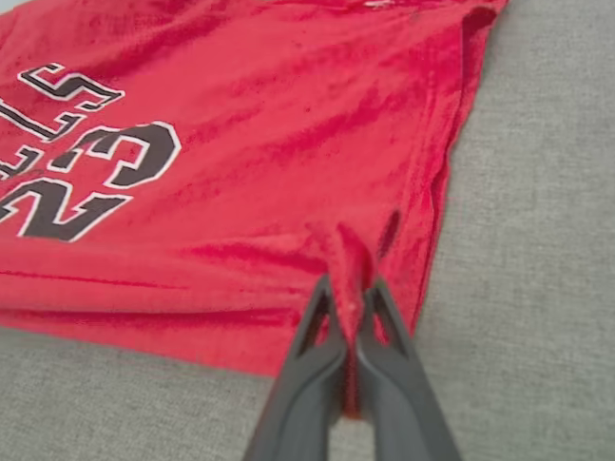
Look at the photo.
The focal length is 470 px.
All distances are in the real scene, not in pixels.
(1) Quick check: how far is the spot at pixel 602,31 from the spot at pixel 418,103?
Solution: Approximately 10 cm
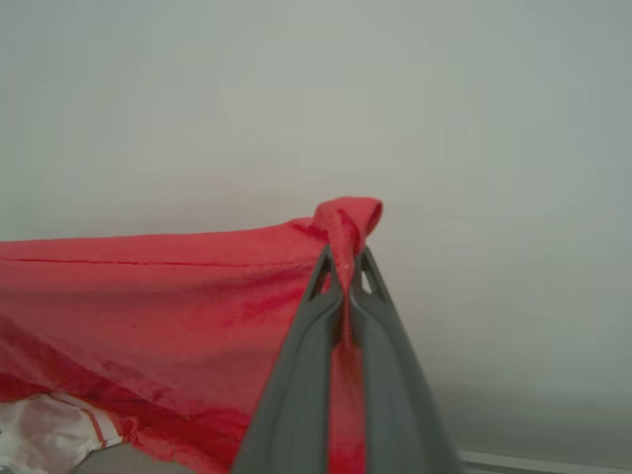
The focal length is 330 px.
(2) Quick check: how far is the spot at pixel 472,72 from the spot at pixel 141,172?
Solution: Approximately 26 cm
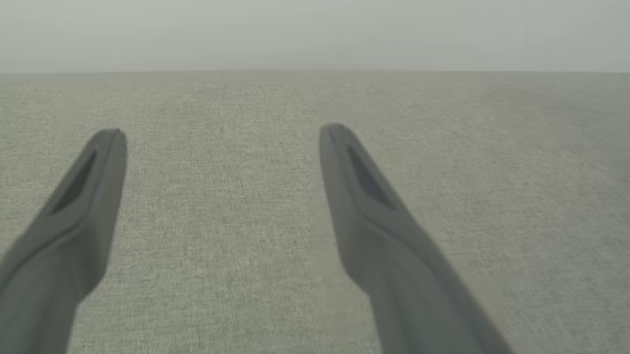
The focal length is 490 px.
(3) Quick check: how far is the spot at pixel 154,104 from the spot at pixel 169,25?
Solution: Approximately 25 cm
